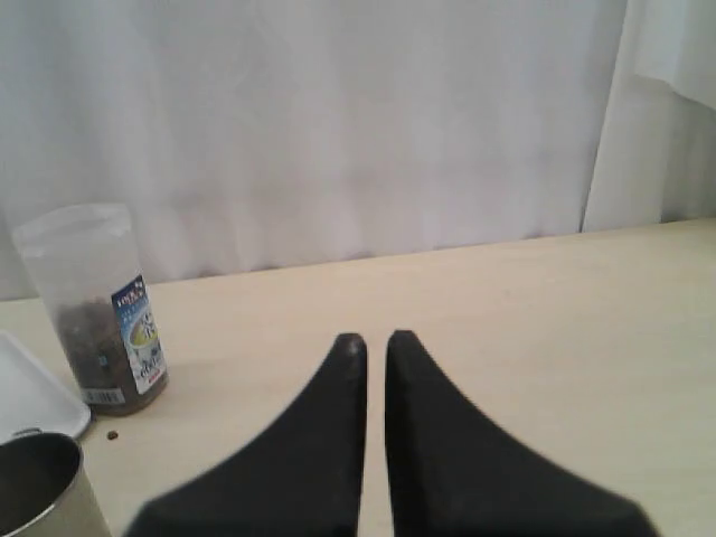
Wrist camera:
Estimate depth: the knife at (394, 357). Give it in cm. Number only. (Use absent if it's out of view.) absent
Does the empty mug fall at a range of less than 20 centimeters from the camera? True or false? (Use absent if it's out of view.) False
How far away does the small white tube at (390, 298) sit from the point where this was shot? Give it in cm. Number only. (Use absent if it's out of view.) absent
